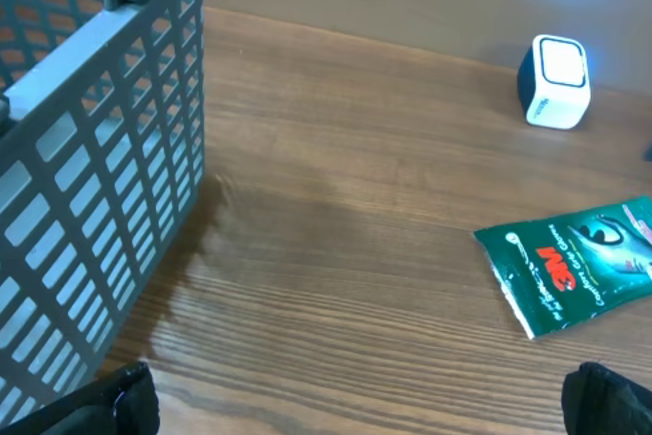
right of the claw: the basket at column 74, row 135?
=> No
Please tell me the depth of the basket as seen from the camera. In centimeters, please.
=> 22 centimetres
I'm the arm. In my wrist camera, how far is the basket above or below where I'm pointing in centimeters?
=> Up 2 centimetres
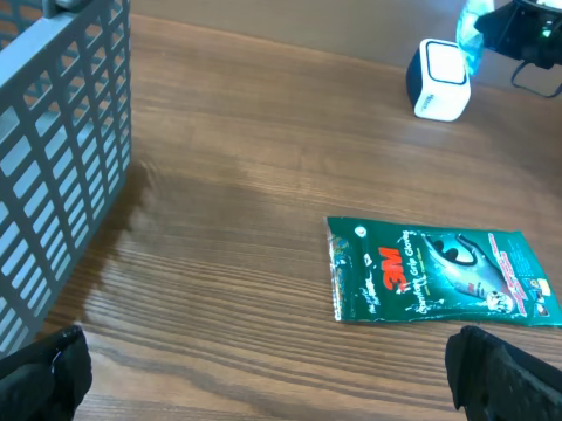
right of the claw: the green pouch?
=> Yes
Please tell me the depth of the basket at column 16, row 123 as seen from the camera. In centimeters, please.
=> 23 centimetres
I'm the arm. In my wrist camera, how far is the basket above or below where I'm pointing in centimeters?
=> Up 2 centimetres
